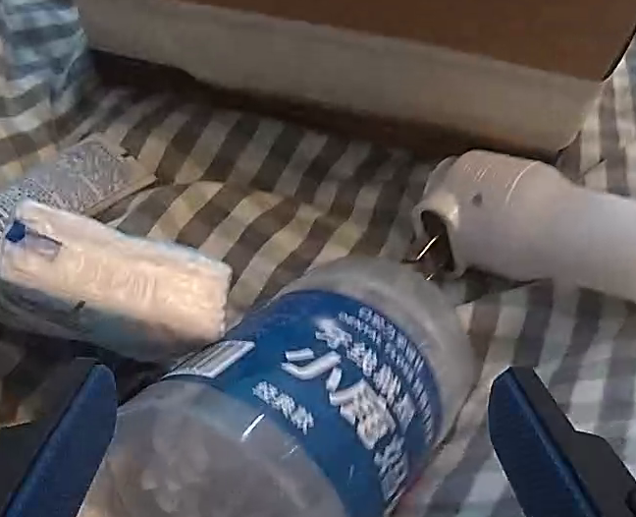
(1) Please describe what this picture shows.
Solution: A gripper is positioned over a clear plastic bottle lying on checkered fabric, with a soft white packet, a printed item, a pale cylindrical device and a box around it.
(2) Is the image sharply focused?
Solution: No, the image is somewhat soft and blurry, and fine text is difficult to read.
(3) Work out how far the point at (345,12) is from the camera's viewpoint.
Solution: 7.6 inches.
(4) depth check: the blue label at (306,425) beyond the spot at (46,18)?
Solution: No.
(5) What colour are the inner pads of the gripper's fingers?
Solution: The inner pads of the gripper's fingers are dark blue.
(6) How far does the camera sit from the white tube at (65,185)?
Solution: 7.8 inches.
(7) Check which of the blue-white soft pack at (110,287) and the spot at (101,420) is farther from the camera.
Solution: The blue-white soft pack at (110,287).
